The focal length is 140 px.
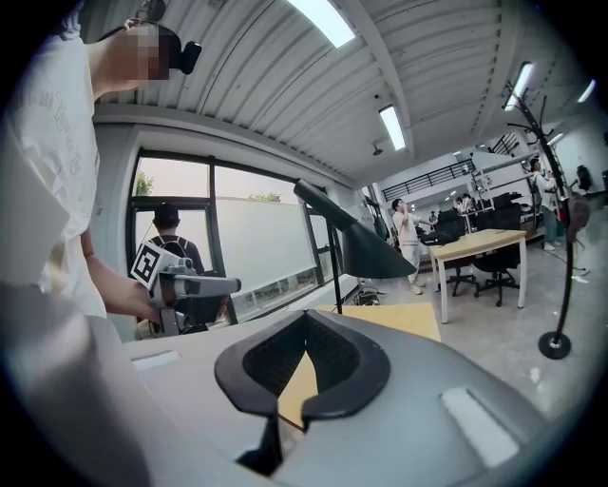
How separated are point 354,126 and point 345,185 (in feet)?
6.583

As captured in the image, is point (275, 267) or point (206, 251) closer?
point (206, 251)

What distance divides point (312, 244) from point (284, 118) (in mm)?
2153

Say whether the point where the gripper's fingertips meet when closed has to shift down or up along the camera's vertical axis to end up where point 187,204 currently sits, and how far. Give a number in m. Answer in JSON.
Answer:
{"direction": "up", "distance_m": 0.454}

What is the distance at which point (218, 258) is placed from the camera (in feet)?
4.728

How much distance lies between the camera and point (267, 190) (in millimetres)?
2318

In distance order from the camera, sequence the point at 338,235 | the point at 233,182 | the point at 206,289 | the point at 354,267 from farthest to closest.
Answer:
the point at 338,235 → the point at 233,182 → the point at 354,267 → the point at 206,289

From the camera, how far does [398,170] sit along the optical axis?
10.701 feet

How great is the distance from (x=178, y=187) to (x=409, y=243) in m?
3.416

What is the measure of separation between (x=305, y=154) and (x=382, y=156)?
1973mm

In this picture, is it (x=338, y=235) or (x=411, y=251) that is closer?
(x=411, y=251)

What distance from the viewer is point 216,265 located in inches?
56.34

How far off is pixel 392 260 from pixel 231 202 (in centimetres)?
204.4

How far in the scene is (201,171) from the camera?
153.5 centimetres

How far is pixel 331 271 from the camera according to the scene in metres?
3.135

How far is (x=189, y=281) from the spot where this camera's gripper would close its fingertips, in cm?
19.5

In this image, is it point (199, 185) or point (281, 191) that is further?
point (281, 191)

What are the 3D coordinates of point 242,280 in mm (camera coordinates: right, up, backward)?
(-807, -503, -1705)

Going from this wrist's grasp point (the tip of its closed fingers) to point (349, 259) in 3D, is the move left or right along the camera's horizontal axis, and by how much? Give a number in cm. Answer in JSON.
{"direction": "right", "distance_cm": 9.5}

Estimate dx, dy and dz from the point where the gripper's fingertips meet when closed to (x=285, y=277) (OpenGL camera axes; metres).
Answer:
(-0.317, -0.524, -2.098)

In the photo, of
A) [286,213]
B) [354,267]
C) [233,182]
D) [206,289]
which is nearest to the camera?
[206,289]

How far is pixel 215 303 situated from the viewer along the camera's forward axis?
21.7 cm

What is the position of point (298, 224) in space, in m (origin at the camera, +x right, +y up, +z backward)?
(-0.137, 0.296, -2.675)

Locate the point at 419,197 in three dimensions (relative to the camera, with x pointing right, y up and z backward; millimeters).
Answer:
(4955, 1894, -5169)

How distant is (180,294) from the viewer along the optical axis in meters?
0.180

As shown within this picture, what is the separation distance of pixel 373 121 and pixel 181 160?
2.921 meters

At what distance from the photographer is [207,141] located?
1317 mm
